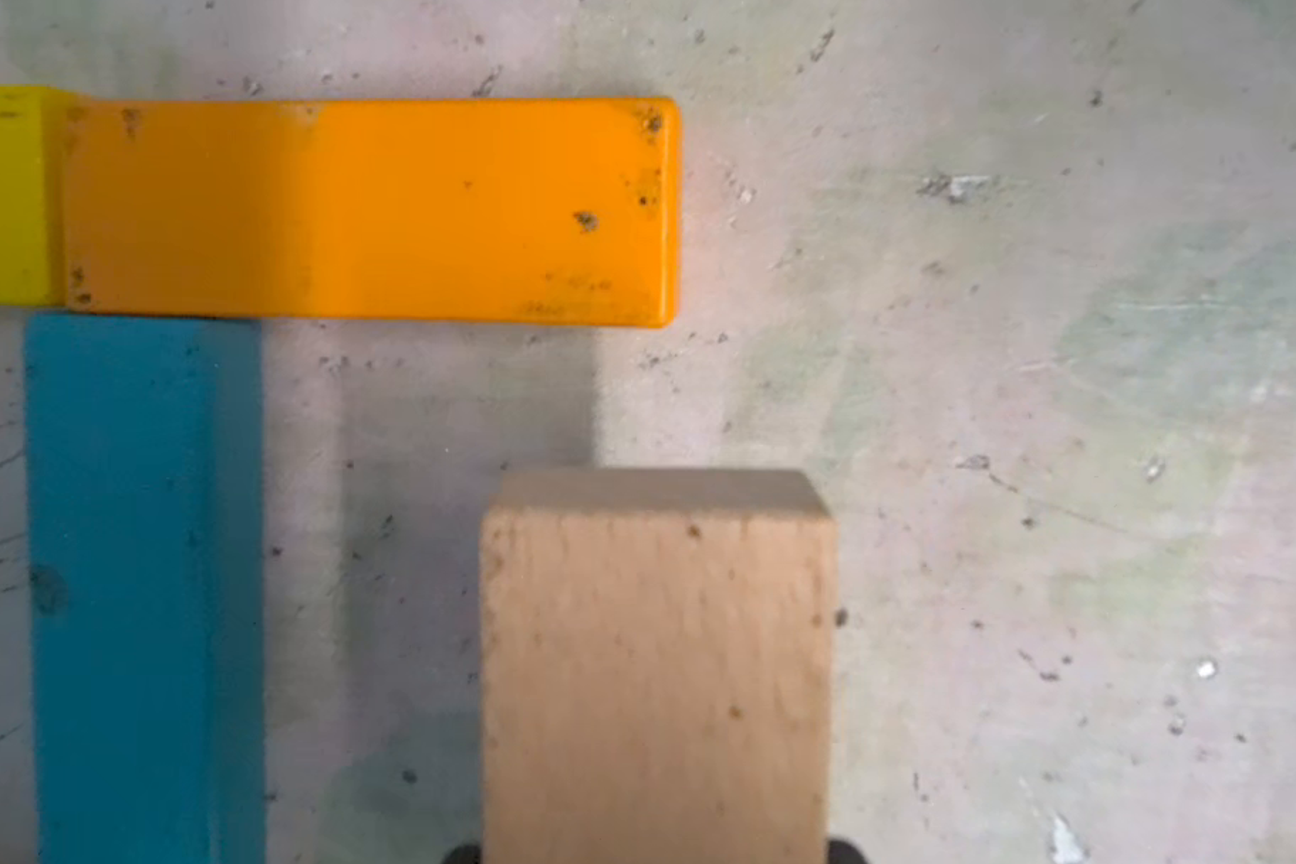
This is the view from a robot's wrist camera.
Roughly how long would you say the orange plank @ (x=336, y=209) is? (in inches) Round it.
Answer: 3 inches.
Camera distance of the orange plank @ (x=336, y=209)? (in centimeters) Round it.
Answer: 13 centimeters.
